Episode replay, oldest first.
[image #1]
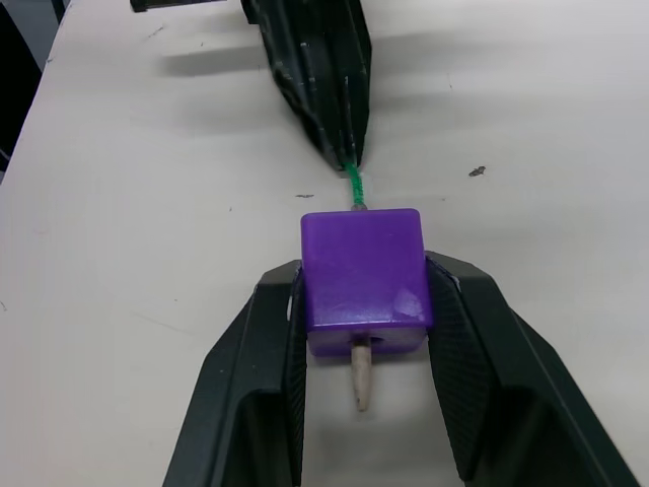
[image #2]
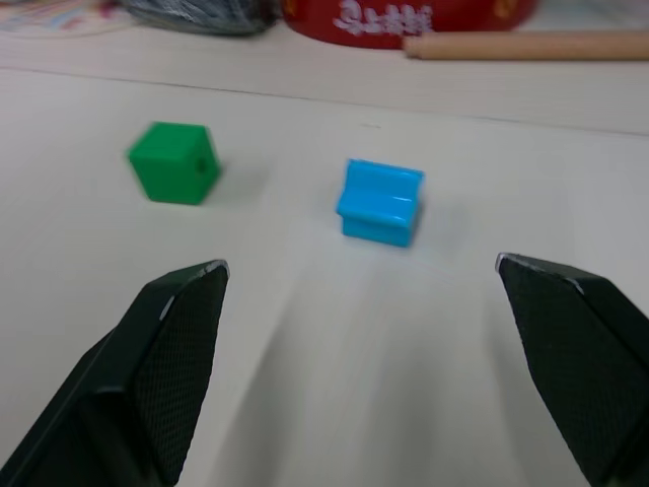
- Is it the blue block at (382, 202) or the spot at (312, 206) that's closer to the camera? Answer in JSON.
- {"result": "blue block at (382, 202)"}
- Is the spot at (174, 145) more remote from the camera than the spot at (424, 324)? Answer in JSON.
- {"result": true}
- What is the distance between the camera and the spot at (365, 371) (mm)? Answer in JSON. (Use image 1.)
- {"result_mm": 92}
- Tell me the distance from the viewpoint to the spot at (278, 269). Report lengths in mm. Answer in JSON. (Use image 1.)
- {"result_mm": 89}
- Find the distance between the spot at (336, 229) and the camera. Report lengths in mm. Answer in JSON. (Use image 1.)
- {"result_mm": 93}
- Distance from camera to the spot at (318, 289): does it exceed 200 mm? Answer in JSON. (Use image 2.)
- {"result": false}
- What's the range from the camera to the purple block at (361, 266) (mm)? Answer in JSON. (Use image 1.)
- {"result_mm": 88}
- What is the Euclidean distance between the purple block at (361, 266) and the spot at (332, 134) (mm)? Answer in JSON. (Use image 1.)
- {"result_mm": 49}
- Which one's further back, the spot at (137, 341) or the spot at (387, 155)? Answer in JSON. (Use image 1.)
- {"result": "spot at (387, 155)"}
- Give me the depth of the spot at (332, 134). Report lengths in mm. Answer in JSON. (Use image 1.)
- {"result_mm": 119}
